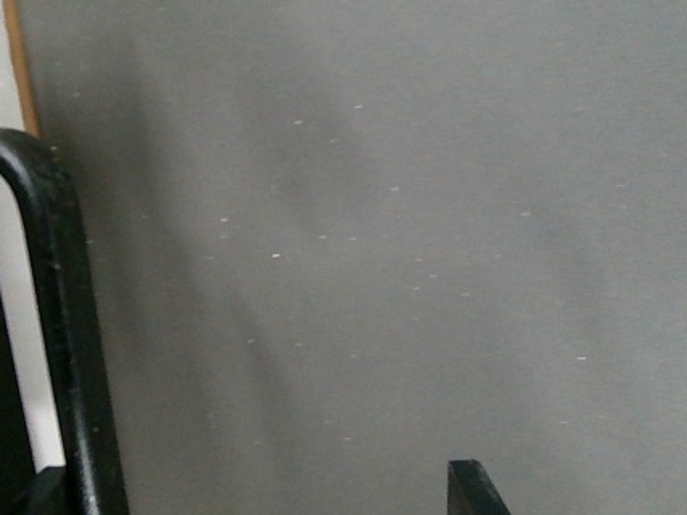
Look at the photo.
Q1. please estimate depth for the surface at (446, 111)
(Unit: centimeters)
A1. Around 25.9 centimeters.

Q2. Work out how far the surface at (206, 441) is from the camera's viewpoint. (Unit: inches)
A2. Around 12.3 inches.

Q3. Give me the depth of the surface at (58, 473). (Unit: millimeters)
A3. Around 139 millimeters.

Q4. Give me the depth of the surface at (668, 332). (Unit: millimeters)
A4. Around 262 millimeters.

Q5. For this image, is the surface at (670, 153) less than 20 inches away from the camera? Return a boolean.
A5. True

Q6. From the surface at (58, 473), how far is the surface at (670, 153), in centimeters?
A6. Around 23.8 centimeters.

